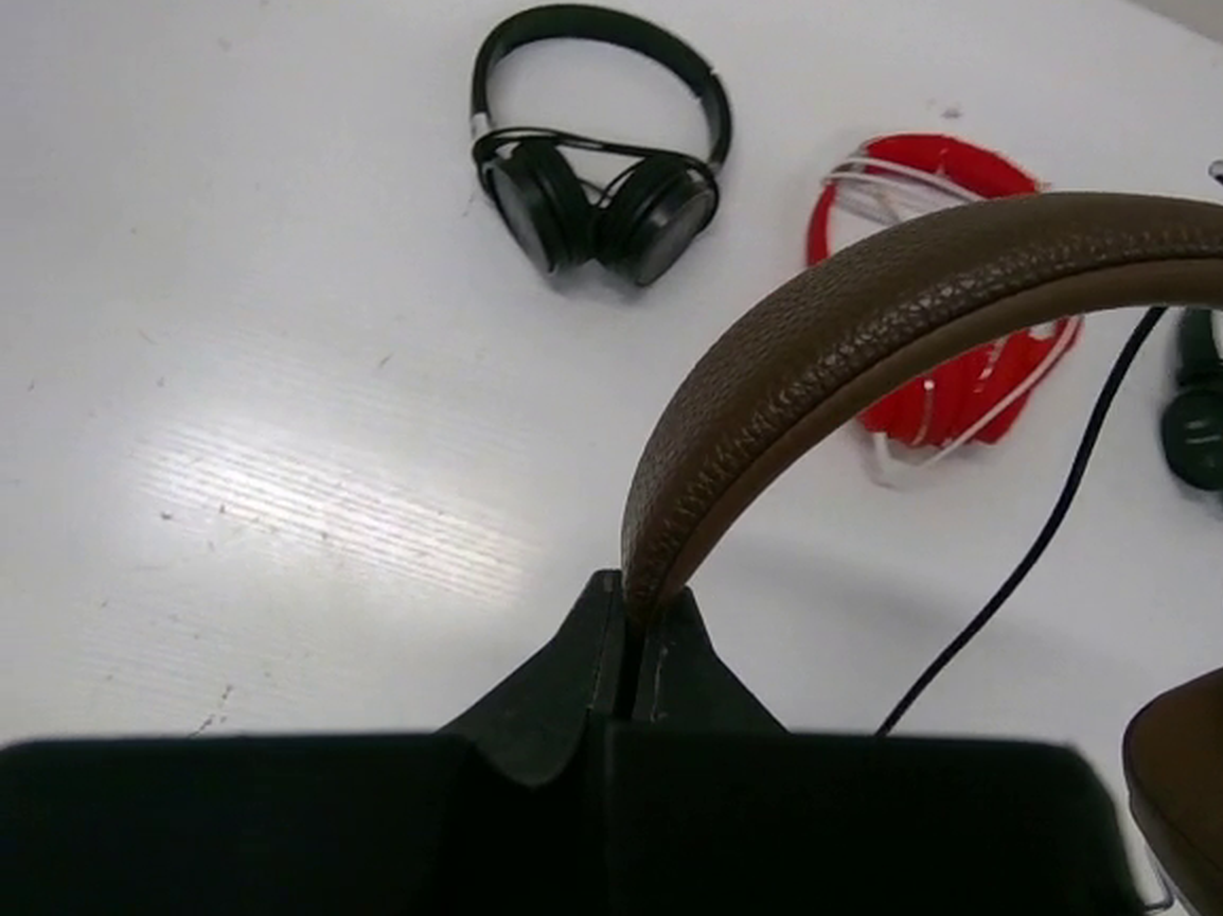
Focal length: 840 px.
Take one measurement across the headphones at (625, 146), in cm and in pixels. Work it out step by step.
True span ≈ 14.0 cm
Edges: (473, 129), (723, 158)
Apparent span = √((723 - 473)² + (158 - 129)²) = 252 px
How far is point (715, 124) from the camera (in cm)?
48.4
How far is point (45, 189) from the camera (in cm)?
41.7
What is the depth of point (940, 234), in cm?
11.1
